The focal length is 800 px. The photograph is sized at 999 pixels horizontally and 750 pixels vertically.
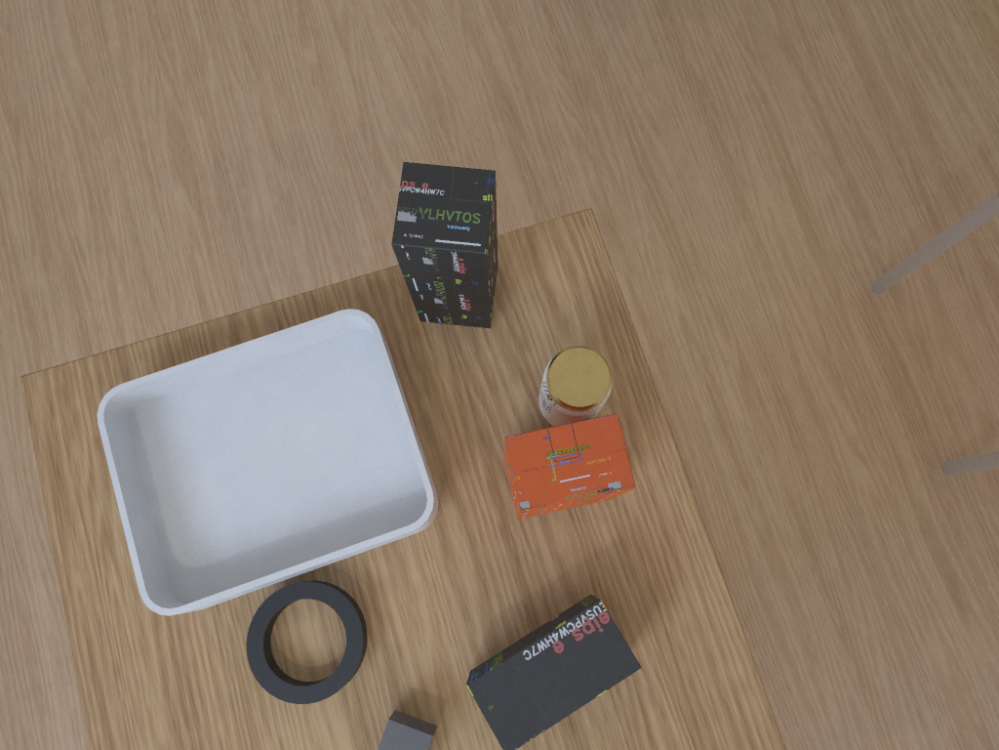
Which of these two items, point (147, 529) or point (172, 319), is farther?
point (172, 319)

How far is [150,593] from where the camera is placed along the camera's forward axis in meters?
0.717

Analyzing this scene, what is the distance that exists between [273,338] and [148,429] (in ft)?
0.539

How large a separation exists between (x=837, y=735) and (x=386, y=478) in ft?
3.689

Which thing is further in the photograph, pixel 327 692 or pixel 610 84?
pixel 610 84

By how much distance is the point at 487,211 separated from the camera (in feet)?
2.021

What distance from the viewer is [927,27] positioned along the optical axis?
68.91 inches

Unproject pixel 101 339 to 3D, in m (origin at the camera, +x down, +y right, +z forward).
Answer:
(-0.072, -0.802, 1.613)

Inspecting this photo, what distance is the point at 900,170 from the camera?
1.679 metres

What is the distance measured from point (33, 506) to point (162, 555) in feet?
3.177

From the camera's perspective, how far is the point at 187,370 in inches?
29.92

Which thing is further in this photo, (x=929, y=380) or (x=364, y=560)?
(x=929, y=380)

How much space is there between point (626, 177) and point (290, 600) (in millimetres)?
1220

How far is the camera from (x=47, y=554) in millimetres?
1524

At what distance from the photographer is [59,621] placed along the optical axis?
1497mm

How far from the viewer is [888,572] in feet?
4.940

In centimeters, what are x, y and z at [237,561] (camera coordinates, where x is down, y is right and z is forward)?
(17.8, -25.1, 76.6)

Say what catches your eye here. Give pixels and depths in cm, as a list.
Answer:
- box [448,242]: 61.1 cm
- jar [575,386]: 68.5 cm
